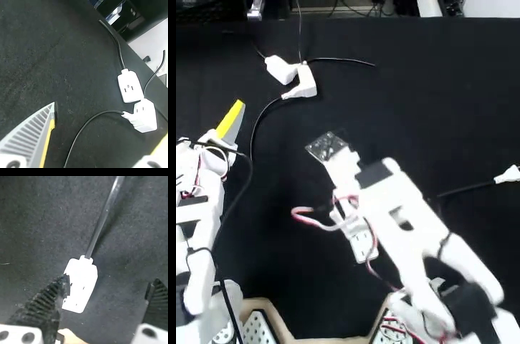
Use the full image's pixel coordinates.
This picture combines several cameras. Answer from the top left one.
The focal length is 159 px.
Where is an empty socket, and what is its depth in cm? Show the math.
Position in the image: (129, 87)
Edges: (124, 68), (134, 101)
Apparent size = √((134 - 124)² + (101 - 68)²) = 34 px
Actual size ≈ 5.9 cm
Depth = focal length × actual size / apparent size = 159 × 5.9 / 34 = 27.6 cm
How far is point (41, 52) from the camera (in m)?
0.212
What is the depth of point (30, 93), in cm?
18.2
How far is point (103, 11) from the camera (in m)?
0.451
